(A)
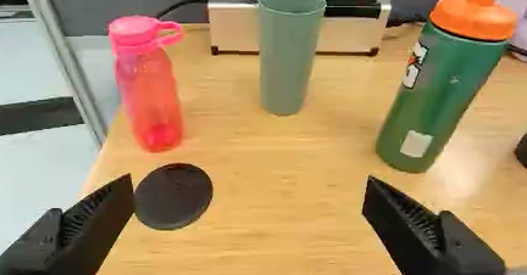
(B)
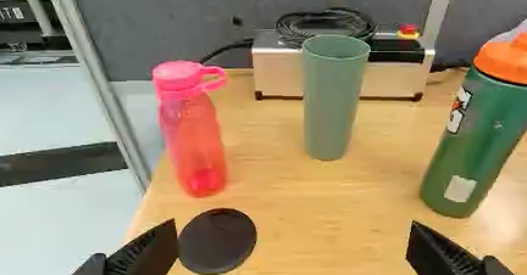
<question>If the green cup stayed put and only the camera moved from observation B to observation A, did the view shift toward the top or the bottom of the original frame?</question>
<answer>The bottom</answer>
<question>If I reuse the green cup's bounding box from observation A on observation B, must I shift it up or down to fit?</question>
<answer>Down</answer>
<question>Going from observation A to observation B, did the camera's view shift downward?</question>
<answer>No</answer>
